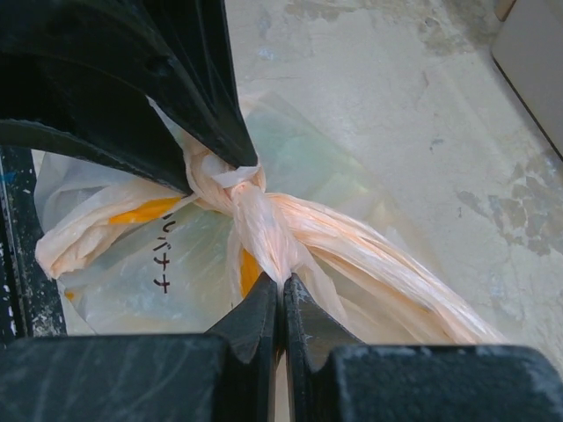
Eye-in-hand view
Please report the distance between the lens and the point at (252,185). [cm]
It's 17.3 cm away.
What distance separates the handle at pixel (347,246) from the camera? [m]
Depth: 0.158 m.
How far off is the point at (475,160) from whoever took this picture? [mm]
Its depth is about 357 mm.
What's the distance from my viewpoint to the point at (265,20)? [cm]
It's roughly 40.7 cm from the lens.
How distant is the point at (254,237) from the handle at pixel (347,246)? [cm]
roughly 4.0 cm
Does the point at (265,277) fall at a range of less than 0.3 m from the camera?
Yes.
